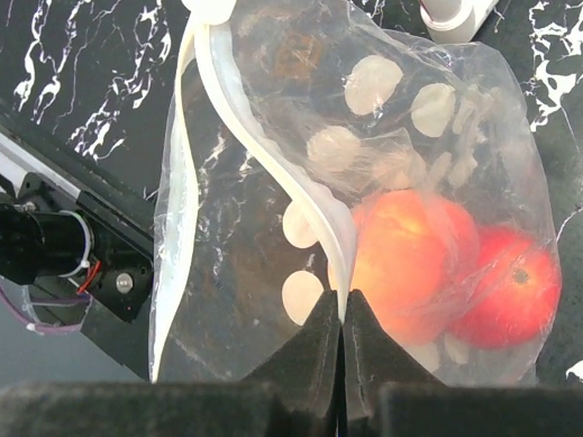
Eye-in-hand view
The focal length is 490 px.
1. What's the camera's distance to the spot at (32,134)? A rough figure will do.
0.56 metres
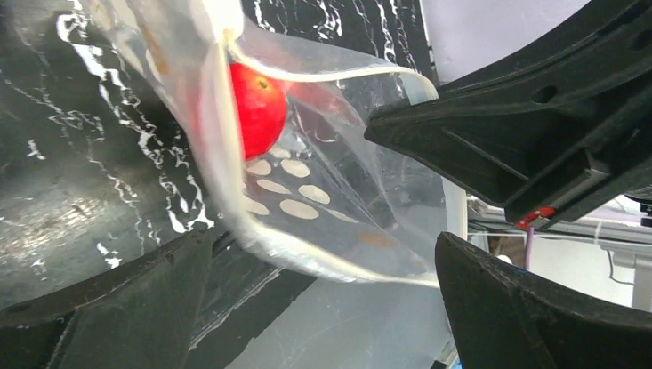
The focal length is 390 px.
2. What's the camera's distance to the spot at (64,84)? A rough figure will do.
0.30 metres
